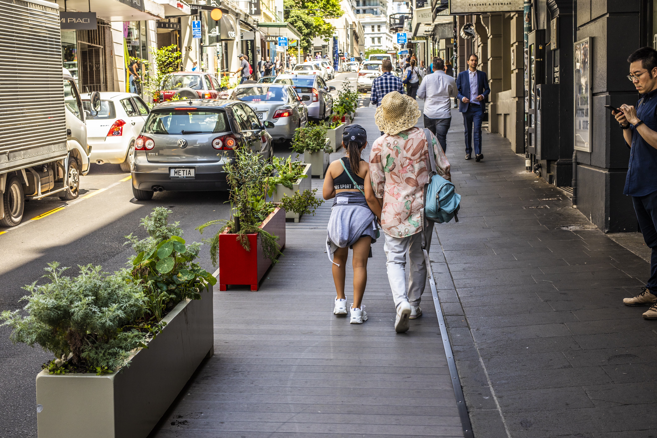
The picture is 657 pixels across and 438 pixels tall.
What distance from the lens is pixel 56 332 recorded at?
332 cm

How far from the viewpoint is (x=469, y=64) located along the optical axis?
13802 millimetres

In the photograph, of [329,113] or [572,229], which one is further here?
[329,113]

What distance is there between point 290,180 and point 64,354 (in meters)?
6.34

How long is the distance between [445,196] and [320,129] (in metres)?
8.65

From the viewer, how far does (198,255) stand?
709 cm

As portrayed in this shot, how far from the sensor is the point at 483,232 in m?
8.70

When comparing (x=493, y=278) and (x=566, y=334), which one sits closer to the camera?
(x=566, y=334)

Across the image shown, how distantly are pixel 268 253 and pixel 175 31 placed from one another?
3233 centimetres

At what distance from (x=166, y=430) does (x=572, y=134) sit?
29.0 ft

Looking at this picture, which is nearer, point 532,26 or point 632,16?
point 632,16

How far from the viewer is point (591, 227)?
8.51 metres

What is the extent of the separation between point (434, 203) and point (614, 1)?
4.29 metres

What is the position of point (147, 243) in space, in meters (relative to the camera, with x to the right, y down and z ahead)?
(-1.12, 0.15, 4.50)

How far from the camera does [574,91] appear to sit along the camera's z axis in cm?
936

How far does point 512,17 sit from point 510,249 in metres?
10.4

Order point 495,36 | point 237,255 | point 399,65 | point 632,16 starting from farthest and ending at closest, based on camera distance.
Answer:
point 399,65, point 495,36, point 632,16, point 237,255

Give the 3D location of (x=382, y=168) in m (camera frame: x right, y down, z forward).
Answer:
(0.40, -0.37, 5.33)

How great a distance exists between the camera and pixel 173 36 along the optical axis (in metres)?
36.6

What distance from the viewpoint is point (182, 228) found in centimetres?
947

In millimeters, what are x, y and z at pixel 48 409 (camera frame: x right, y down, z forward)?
(-1257, 856, 3258)

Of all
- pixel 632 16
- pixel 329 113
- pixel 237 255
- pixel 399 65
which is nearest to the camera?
pixel 237 255

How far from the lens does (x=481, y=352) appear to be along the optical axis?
16.3ft
